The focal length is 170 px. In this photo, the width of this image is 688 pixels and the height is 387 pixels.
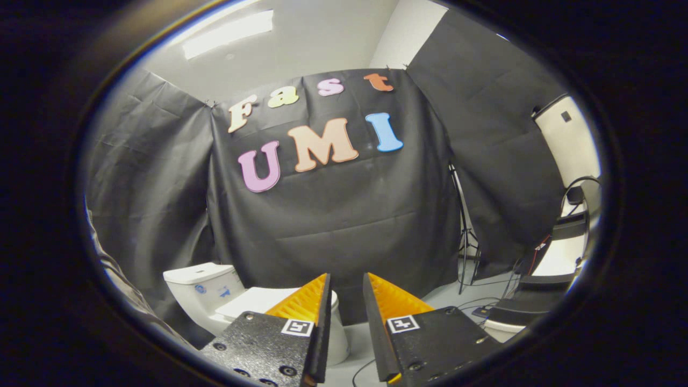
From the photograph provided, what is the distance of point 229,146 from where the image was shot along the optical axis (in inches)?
35.53

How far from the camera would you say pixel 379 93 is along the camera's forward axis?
0.961 metres

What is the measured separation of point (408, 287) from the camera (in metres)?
0.807

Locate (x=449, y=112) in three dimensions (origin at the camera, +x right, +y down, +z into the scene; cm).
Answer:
(64.6, -62.9, 83.7)

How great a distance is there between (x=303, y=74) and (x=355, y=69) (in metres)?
0.431

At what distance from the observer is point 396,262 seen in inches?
31.89

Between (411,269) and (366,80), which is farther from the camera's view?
(366,80)

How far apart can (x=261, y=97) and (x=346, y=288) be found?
1.571 metres

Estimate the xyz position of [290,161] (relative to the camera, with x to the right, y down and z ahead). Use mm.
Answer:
(-315, -222, 879)

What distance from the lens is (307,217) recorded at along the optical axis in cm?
83.6

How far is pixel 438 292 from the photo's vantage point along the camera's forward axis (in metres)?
0.863

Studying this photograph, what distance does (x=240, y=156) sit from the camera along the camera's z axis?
2.920 feet

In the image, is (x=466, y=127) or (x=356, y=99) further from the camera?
(x=356, y=99)

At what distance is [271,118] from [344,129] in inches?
19.54

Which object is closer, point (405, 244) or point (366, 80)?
point (405, 244)

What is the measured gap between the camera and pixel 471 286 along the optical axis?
2.571 feet

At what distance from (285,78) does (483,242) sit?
205.1 cm

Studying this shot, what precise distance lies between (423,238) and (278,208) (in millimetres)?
782

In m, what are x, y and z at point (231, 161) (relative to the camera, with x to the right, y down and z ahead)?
(-0.742, -0.260, 0.886)

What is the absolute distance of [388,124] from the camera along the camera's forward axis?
917 mm

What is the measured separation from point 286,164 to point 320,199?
11.66 inches
